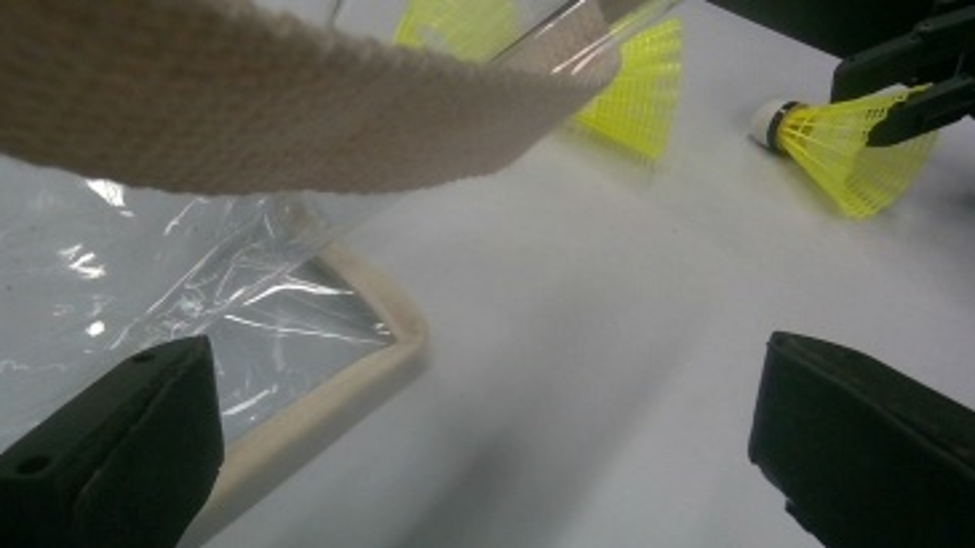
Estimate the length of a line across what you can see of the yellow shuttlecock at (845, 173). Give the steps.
Actual span ≈ 5.9 cm
Endpoints: (839, 101), (850, 216)
Apparent span = √((850 - 839)² + (216 - 101)²) = 116 px
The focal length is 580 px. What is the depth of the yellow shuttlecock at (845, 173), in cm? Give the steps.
Distance = focal length × actual span / apparent span = 580 × 5.9 / 116 = 29.5 cm
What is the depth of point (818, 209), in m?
0.298
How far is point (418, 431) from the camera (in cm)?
16.1
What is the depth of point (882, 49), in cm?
30.6
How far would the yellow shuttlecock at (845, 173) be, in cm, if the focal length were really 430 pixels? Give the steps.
Distance = focal length × actual span / apparent span = 430 × 5.9 / 116 = 21.9 cm
